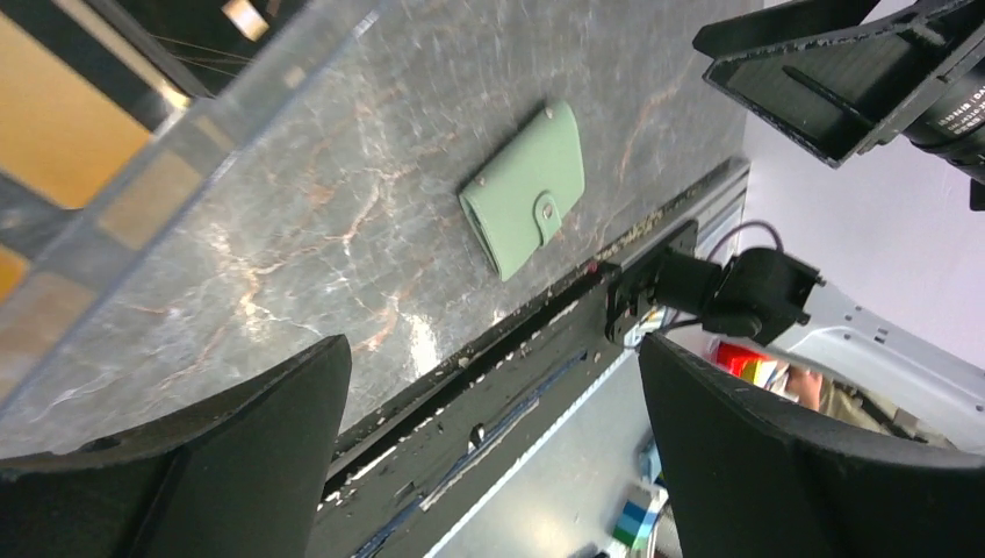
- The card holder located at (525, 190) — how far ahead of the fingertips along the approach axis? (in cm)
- 17.3 centimetres.
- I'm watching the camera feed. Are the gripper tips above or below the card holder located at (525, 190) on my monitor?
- Below.
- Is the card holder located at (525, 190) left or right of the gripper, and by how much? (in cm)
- Right 1.9 centimetres.
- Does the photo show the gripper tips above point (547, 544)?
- Yes.
